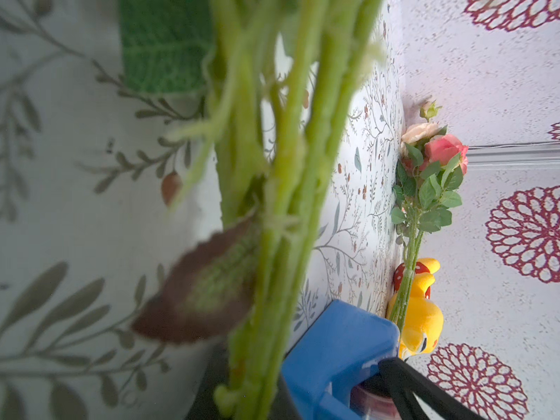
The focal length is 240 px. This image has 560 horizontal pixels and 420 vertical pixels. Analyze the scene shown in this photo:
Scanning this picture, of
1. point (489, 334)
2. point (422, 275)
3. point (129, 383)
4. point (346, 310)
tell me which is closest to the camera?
point (129, 383)

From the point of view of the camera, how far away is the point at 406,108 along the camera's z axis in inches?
20.52

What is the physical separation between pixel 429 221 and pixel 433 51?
263 millimetres

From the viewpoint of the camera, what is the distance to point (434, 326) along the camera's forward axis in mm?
454

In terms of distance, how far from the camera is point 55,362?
45 mm

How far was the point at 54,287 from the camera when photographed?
43 mm

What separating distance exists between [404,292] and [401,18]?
1.294ft

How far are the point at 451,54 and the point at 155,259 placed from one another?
539mm

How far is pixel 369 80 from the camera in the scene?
24.7cm

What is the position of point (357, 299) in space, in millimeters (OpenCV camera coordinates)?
(85, 94, 280)

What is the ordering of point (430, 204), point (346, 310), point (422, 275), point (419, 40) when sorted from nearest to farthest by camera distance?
point (346, 310)
point (419, 40)
point (430, 204)
point (422, 275)

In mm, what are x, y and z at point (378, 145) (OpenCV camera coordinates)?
(117, -74, 306)

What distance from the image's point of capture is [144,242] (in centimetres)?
5.9

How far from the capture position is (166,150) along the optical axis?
6.3 centimetres

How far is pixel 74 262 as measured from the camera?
0.046 meters

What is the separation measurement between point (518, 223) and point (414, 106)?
1.277ft

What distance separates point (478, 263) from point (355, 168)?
24.70 inches

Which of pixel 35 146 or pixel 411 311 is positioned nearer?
pixel 35 146

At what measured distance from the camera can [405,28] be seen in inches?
15.06

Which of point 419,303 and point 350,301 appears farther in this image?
point 419,303

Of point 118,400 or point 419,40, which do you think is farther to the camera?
point 419,40

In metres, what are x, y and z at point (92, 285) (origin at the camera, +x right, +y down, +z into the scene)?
(-0.044, 0.017, 0.050)

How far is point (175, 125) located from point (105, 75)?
20 millimetres
